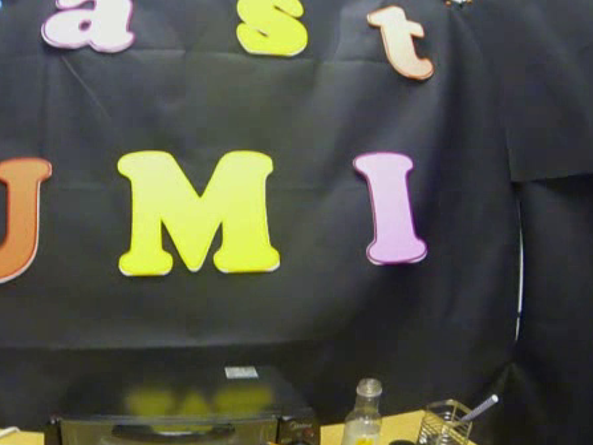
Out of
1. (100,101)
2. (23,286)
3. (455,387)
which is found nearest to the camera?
(23,286)

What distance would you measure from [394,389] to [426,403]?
105 mm

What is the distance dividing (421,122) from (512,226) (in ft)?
1.195

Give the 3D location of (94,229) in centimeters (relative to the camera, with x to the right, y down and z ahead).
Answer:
(-38.8, 0.9, 75.7)

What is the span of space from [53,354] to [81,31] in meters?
0.817

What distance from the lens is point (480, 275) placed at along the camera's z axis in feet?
3.181

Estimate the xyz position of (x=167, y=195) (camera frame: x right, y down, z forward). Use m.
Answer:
(-0.255, -0.063, 0.824)

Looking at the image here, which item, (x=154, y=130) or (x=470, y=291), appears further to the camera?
(x=470, y=291)

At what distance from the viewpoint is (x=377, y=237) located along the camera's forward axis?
0.934 meters

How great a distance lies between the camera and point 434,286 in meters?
0.949

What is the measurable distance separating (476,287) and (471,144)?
391mm

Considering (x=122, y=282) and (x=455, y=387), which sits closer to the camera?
(x=122, y=282)

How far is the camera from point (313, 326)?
86.8 cm

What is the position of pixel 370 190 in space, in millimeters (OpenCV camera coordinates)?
(171, -83, 950)

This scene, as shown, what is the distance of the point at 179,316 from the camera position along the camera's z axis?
0.787 meters

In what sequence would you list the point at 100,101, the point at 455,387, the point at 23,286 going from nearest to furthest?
1. the point at 23,286
2. the point at 100,101
3. the point at 455,387

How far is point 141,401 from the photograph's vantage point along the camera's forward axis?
17.28 inches

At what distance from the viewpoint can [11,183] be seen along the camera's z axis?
702mm

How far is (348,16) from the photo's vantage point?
3.319ft

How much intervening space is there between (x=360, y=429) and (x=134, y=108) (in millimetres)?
802

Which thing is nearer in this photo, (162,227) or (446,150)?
(162,227)

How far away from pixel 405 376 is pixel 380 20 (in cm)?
100.2

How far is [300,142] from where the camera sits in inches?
36.66
